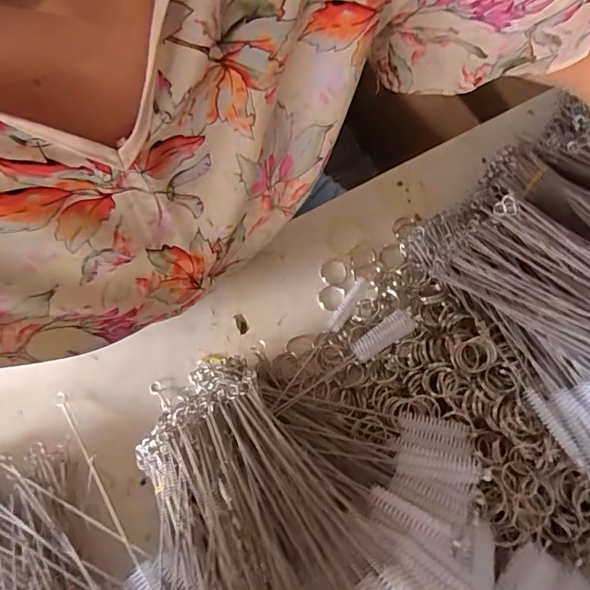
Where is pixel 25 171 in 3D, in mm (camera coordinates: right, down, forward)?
(-109, -50, 188)

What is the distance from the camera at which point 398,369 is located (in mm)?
377

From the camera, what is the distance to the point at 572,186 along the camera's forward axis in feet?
1.33

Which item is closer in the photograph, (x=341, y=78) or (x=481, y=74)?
(x=341, y=78)

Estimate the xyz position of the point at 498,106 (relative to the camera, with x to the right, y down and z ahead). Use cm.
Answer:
(34.6, -32.0, 78.7)

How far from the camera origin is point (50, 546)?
315mm

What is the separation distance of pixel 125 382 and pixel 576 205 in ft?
1.35

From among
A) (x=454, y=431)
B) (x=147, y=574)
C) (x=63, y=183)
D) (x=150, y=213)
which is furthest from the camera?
(x=454, y=431)

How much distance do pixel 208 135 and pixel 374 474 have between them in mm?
240

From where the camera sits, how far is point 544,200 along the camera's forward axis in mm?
408

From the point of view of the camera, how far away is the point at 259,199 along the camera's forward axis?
0.29m

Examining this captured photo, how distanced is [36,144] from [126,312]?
112 mm

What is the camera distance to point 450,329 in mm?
384

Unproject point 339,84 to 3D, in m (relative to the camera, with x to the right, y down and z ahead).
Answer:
(0.025, -0.117, 0.256)

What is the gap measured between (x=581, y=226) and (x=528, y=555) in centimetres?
25.7

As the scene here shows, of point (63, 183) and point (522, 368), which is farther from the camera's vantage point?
point (522, 368)

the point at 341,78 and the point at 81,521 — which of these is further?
the point at 81,521

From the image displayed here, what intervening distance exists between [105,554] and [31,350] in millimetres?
154

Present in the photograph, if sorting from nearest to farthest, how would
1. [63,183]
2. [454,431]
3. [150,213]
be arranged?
[63,183]
[150,213]
[454,431]

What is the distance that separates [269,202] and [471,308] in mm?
193

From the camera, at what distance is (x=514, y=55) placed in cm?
28.7

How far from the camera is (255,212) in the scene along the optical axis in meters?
0.30

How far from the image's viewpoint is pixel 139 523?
346 millimetres
